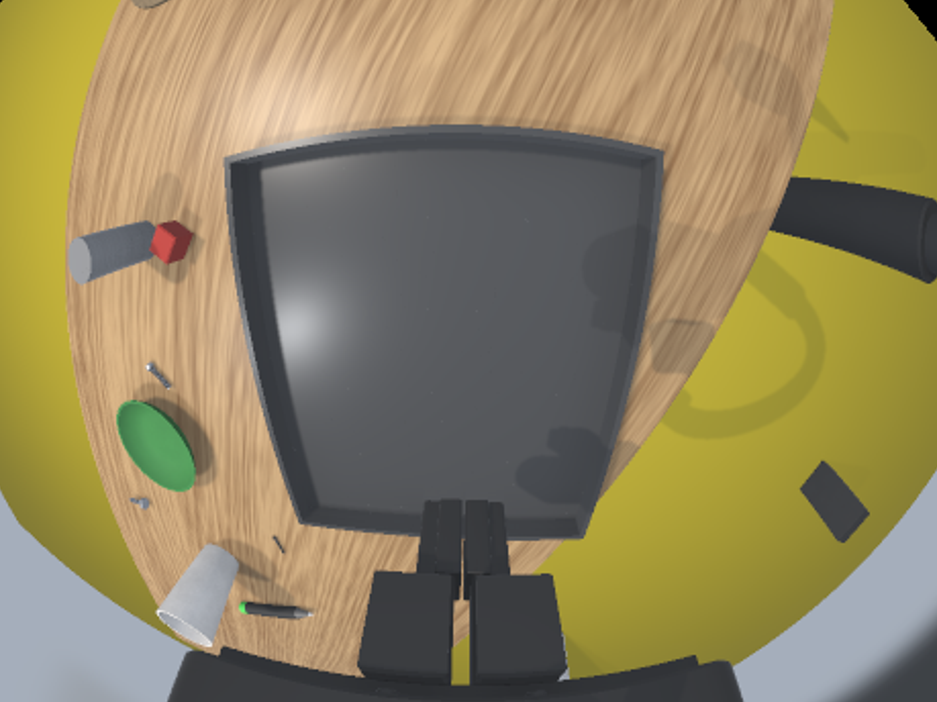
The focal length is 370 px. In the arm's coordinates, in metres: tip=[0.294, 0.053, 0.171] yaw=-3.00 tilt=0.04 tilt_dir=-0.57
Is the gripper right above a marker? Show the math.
Marker: at (274, 611)
Spot straight below the gripper: (469, 371)
Error right in the image ≈ -0.245 m
Error up in the image ≈ -0.357 m
Image right, in the arm's axes = (cos(yaw), sin(yaw)) = (cos(-3.00), sin(-3.00)) = (-0.990, -0.141)
Image up, in the arm's axes = (-sin(yaw), cos(yaw)) = (0.141, -0.990)
Move = error right · image right + error up · image up = -0.245 · (-0.990, -0.141) + (-0.357) · (0.141, -0.990) = (0.192, 0.388) m
Goal = tip + move = (0.294, 0.053) + (0.192, 0.388) = (0.486, 0.441) m
Distance to move = √(0.192² + 0.388²) = 0.433 m
Lined up (within 0.02 m)? 0.433 ≥ 0.02, so no
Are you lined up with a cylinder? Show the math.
Cylinder: at (109, 249)
Spot straight below the gripper: (469, 371)
Error right in the image ≈ -0.230 m
Error up in the image ≈ 0.104 m
Image right, in the arm's axes = (cos(yaw), sin(yaw)) = (cos(-3.00), sin(-3.00)) = (-0.990, -0.141)
Image up, in the arm's axes = (-sin(yaw), cos(yaw)) = (0.141, -0.990)
Move = error right · image right + error up · image up = -0.230 · (-0.990, -0.141) + 0.104 · (0.141, -0.990) = (0.242, -0.071) m
Goal = tip + move = (0.294, 0.053) + (0.242, -0.071) = (0.536, -0.018) m
Distance to move = √(0.242² + (-0.071)²) = 0.252 m
Lined up (within 0.02 m)? 0.252 ≥ 0.02, so no
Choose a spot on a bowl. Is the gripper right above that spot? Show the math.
Bowl: at (156, 445)
Spot straight below the gripper: (469, 371)
Error right in the image ≈ -0.306 m
Error up in the image ≈ -0.089 m
Image right, in the arm's axes = (cos(yaw), sin(yaw)) = (cos(-3.00), sin(-3.00)) = (-0.990, -0.141)
Image up, in the arm's axes = (-sin(yaw), cos(yaw)) = (0.141, -0.990)
Move = error right · image right + error up · image up = -0.306 · (-0.990, -0.141) + (-0.089) · (0.141, -0.990) = (0.290, 0.131) m
Goal = tip + move = (0.294, 0.053) + (0.290, 0.131) = (0.584, 0.184) m
Distance to move = √(0.290² + 0.131²) = 0.318 m
Lined up (within 0.02 m)? 0.318 ≥ 0.02, so no
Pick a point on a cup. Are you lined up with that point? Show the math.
Cup: at (201, 596)
Spot straight below the gripper: (469, 371)
Error right in the image ≈ -0.277 m
Error up in the image ≈ -0.241 m
Image right, in the arm's axes = (cos(yaw), sin(yaw)) = (cos(-3.00), sin(-3.00)) = (-0.990, -0.141)
Image up, in the arm's axes = (-sin(yaw), cos(yaw)) = (0.141, -0.990)
Move = error right · image right + error up · image up = -0.277 · (-0.990, -0.141) + (-0.241) · (0.141, -0.990) = (0.240, 0.278) m
Goal = tip + move = (0.294, 0.053) + (0.240, 0.278) = (0.534, 0.331) m
Distance to move = √(0.240² + 0.278²) = 0.367 m
Lined up (within 0.02 m)? 0.367 ≥ 0.02, so no
